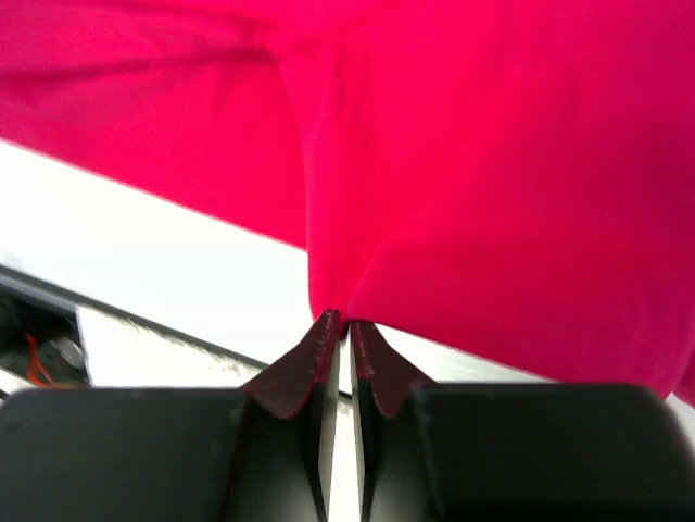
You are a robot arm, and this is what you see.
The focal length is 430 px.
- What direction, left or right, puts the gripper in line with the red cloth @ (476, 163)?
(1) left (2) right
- 2
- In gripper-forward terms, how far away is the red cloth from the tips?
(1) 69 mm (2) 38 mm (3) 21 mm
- 1
